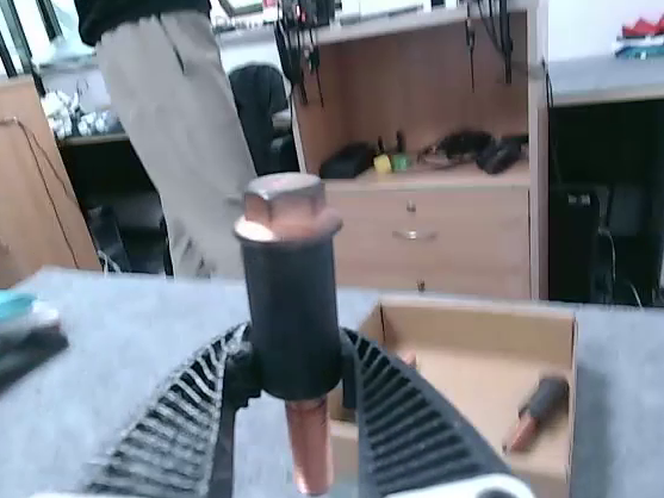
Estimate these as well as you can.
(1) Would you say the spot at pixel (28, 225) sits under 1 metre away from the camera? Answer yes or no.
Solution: no
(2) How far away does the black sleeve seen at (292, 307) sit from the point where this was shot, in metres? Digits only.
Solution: 0.116
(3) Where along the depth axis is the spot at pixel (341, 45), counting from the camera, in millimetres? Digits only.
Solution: 1073
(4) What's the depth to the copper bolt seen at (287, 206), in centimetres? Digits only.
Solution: 11.3
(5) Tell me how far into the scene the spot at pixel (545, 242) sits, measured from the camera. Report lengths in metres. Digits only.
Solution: 1.126
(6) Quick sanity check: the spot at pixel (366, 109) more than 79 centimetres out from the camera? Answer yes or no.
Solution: yes
